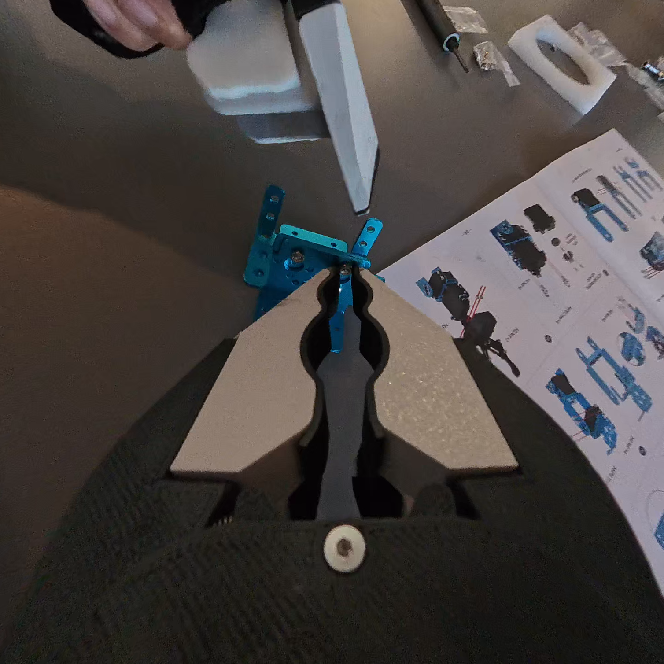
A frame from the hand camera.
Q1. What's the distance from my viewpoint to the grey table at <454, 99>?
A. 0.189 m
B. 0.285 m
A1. B. 0.285 m

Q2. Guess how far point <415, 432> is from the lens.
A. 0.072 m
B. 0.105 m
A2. A. 0.072 m

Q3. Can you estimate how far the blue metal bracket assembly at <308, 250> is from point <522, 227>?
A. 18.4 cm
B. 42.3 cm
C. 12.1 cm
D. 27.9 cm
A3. A. 18.4 cm

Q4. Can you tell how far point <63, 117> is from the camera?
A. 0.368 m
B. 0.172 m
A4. B. 0.172 m

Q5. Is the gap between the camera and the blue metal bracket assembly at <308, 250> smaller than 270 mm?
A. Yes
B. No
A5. A. Yes

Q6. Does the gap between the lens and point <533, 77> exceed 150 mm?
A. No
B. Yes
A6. B. Yes

